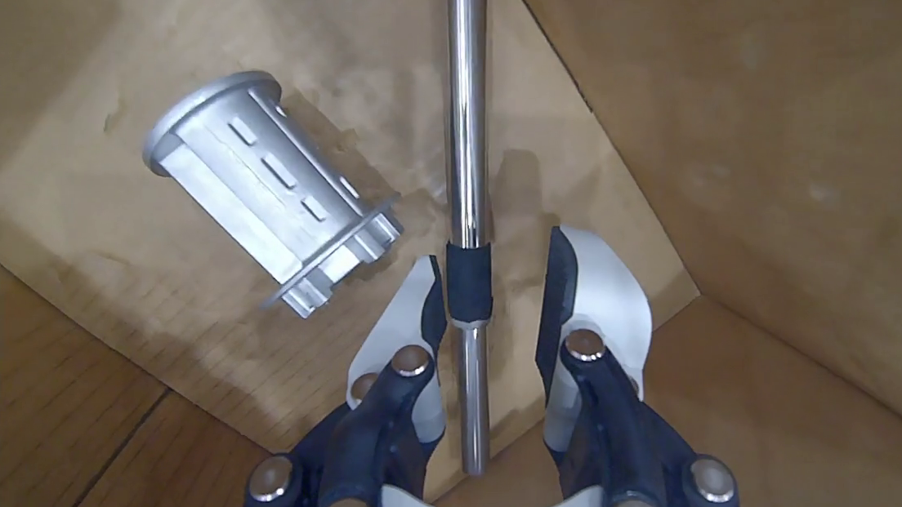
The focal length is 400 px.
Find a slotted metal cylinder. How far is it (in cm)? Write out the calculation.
Location: (262, 188)
Edges: (185, 96), (354, 269)
Size in pixels = √((354 − 185)² + (269 − 96)²) = 242 px
Actual size ≈ 6.8 cm
Depth = focal length × actual size / size in pixels = 400 × 6.8 / 242 = 11.2 cm
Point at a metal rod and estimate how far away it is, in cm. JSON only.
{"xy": [468, 96], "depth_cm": 14.4}
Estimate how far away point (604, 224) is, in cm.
19.4
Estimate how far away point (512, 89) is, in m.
0.166
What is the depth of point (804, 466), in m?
0.133
